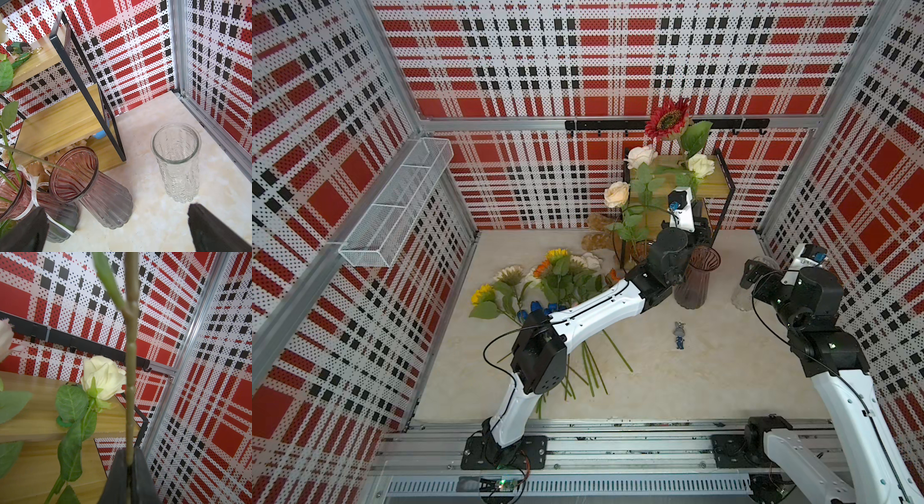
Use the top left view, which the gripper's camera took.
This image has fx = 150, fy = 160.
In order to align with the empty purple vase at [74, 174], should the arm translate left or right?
Left
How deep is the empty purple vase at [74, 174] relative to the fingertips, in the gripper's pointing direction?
17.0 cm
